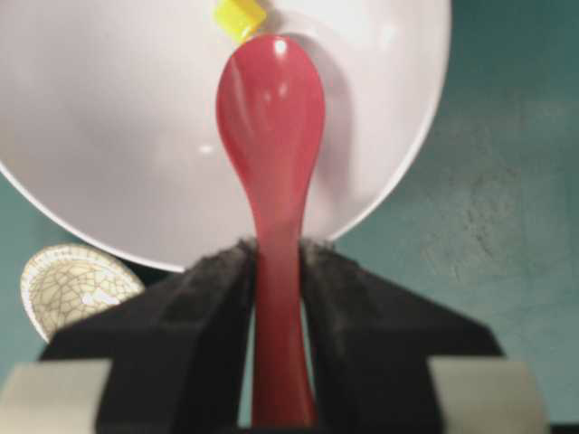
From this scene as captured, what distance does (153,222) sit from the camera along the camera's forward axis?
0.215m

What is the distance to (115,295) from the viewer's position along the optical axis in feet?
0.993

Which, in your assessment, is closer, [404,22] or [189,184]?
[404,22]

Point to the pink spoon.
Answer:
(271,117)

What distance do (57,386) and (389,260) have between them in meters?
0.220

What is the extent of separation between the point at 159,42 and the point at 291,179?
0.091 metres

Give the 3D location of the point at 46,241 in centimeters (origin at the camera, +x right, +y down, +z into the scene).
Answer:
(-12.3, 0.8, 30.2)

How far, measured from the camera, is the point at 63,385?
2.86 inches

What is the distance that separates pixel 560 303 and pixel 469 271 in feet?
0.154

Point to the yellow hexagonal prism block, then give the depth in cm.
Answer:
(238,17), 20.5 cm

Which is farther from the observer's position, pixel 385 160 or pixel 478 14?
pixel 478 14

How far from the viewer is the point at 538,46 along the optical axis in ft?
0.723

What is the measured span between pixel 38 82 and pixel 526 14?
17.6 cm

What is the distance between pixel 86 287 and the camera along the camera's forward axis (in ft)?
0.991

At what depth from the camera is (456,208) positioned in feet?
0.854

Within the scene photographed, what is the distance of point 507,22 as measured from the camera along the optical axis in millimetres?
218

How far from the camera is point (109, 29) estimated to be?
215 mm

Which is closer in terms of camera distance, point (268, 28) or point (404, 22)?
point (404, 22)

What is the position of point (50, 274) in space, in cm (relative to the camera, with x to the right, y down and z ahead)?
(-11.2, 2.3, 27.9)
